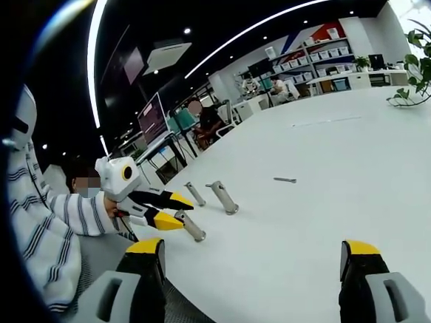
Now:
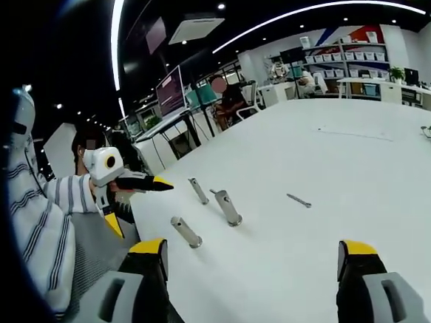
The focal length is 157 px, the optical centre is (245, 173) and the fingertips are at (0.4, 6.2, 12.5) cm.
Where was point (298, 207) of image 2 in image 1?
[286, 186]
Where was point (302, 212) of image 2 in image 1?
[290, 190]
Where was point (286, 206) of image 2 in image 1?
[275, 187]
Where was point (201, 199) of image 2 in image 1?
[198, 201]
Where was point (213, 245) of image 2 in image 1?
[215, 235]
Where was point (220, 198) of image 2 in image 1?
[216, 187]
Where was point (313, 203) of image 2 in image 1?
[298, 178]
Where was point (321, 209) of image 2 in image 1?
[306, 182]
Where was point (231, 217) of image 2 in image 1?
[228, 206]
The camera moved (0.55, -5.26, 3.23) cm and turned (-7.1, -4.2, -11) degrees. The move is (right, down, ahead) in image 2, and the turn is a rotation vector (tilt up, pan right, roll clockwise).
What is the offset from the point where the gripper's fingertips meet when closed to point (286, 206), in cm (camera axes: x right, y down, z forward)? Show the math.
Match in image 1: (275, 187)
Lens distortion: small
Corrected for the turn = (275, 187) rotated by (7.1, 4.2, 11) degrees = (285, 174)
Parallax in y = 174 − 206 = -32 px
Pixels from centre = 174 − 173 = 1 px
Depth = (focal length × move down − pixels from centre × move ahead) / parallax = (157 × (-5.26) − 1 × 3.23) / (-32) = (-825.82 − 3.23) / (-32) = -829.05 / (-32) = 25.9 cm
Right of the camera ≈ 7.1 cm
Down from the camera ≈ 5.7 cm
Offset = (right, down, depth) − fingertips = (7.1, 5.7, 25.9) − (0.4, 6.2, 12.5) = (6.7, -0.5, 13.4) cm
Is that point where the fingertips would close? no
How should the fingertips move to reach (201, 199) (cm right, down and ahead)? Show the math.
Match in image 1: (198, 201)
Lens distortion: small
Corrected for the turn = (198, 201) rotated by (7.1, 4.2, 11) degrees = (208, 173)
Parallax in y = 173 − 199 = -26 px
Pixels from centre = 173 − 173 = 0 px
Depth = (focal length × move down − pixels from centre × move ahead) / parallax = (157 × (-5.26) − 0 × 3.23) / (-26) = (-825.82 − 0) / (-26) = -825.82 / (-26) = 31.8 cm
Right of the camera ≈ -9.2 cm
Down from the camera ≈ 5.5 cm
Offset = (right, down, depth) − fingertips = (-9.2, 5.5, 31.8) − (0.4, 6.2, 12.5) = (-9.6, -0.7, 19.3) cm
Is that point where the fingertips would close? no
